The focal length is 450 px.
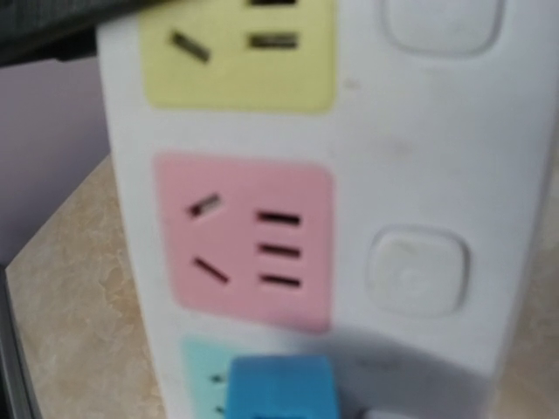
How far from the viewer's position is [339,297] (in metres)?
0.08

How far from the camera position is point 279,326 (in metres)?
0.08

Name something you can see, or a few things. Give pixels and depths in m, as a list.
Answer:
- blue plug (279,388): 0.070 m
- teal socket (203,371): 0.097 m
- pink socket (244,240): 0.079 m

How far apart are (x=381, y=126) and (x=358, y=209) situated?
0.01 m

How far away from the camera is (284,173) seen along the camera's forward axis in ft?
0.23

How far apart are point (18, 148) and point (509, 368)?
0.55 metres

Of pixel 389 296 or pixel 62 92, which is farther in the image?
pixel 62 92

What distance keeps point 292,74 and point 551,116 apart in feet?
0.12

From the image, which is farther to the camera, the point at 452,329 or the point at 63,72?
the point at 63,72

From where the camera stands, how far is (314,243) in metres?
0.07

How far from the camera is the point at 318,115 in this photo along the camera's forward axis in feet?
0.22

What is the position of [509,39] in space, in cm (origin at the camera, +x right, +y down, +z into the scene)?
(3.1, -2.3, 5.3)

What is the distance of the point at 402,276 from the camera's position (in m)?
0.07

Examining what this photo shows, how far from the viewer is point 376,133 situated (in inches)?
2.52

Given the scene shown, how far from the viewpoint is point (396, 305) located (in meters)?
0.07

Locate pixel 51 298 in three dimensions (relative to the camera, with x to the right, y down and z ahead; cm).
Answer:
(-24.1, 9.6, 44.5)

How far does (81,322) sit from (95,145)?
0.25 m

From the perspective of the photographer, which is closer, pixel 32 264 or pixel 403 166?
pixel 403 166
